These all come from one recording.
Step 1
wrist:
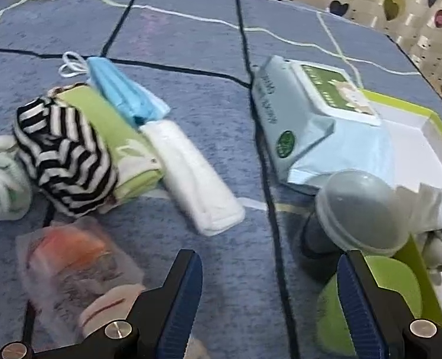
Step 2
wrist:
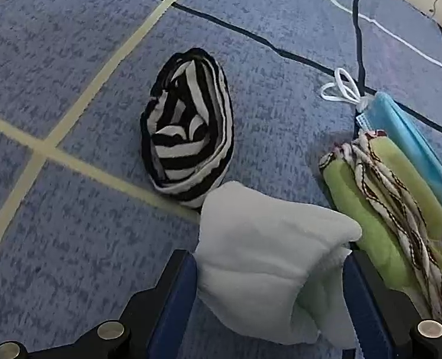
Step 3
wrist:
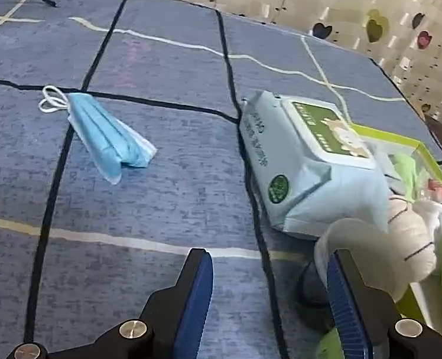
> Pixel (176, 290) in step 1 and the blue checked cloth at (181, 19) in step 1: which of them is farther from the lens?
The blue checked cloth at (181, 19) in step 1.
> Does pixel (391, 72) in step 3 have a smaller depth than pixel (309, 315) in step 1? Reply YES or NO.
NO.
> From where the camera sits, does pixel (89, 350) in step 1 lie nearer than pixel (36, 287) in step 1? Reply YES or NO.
YES.
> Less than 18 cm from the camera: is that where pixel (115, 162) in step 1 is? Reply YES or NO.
NO.
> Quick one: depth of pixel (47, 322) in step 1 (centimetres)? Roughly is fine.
About 19 cm.
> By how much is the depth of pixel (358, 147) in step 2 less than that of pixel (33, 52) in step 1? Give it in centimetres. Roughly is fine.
16 cm.
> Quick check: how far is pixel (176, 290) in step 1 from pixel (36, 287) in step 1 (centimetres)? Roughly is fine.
About 13 cm.
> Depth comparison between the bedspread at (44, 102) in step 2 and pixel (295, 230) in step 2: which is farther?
The bedspread at (44, 102) in step 2.
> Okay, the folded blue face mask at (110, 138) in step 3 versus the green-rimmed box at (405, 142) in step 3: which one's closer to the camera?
The folded blue face mask.
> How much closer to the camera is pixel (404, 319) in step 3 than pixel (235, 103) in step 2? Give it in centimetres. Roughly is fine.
14 cm.
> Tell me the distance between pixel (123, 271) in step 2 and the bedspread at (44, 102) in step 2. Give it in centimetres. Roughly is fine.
About 10 cm.
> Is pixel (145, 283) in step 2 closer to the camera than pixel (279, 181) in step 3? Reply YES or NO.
YES.
